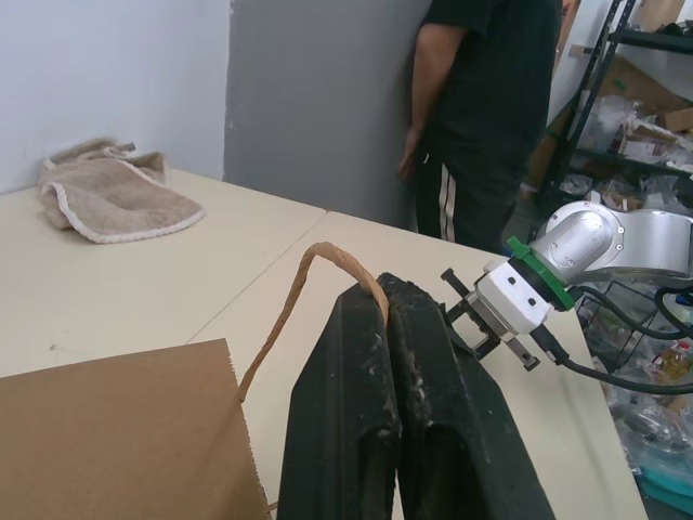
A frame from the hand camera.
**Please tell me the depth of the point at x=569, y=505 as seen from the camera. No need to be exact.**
30 centimeters

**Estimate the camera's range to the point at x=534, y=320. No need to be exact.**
29 centimeters

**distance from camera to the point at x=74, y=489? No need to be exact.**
10 centimeters

